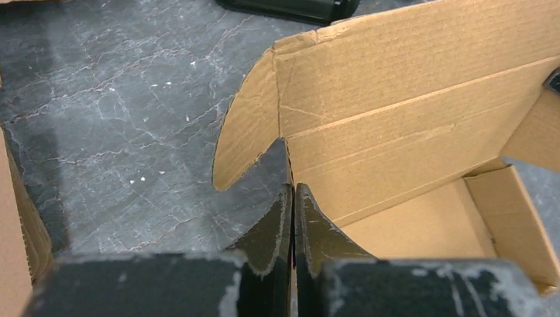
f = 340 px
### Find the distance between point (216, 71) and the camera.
Point (216, 71) sits about 27.9 centimetres away.

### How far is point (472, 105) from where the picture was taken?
Maybe 17.6 centimetres.

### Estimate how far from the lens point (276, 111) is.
12.8 centimetres.

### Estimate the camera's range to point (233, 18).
Point (233, 18) sits about 29.4 centimetres away.

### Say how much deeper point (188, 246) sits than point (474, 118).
Estimated 5.6 centimetres.

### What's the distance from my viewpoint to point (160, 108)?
Its depth is about 26.1 centimetres.

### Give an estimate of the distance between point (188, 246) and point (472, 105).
Somewhere around 20.4 centimetres.

